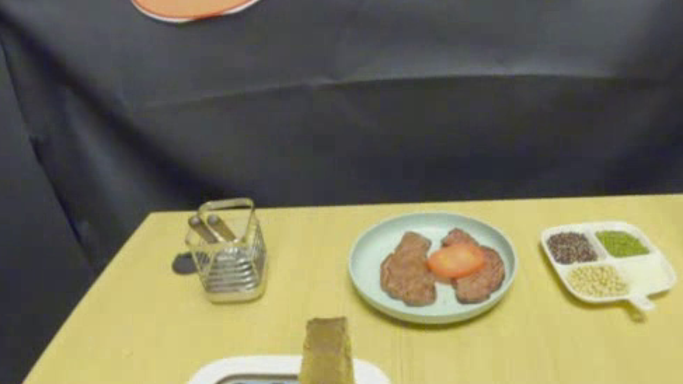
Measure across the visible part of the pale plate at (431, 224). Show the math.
True span ≈ 20.3 cm
Edge pixels: (349, 267), (516, 267)
Apparent span = 516 − 349 = 167 px
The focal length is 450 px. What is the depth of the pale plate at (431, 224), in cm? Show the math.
Distance = focal length × true span ÷ apparent span = 450 × 20.3 ÷ 167 = 54.7 cm
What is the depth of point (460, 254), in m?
0.532
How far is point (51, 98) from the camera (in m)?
0.678
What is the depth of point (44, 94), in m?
0.668
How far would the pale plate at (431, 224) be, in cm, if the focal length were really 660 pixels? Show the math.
Distance = focal length × true span ÷ apparent span = 660 × 20.3 ÷ 167 = 80.2 cm
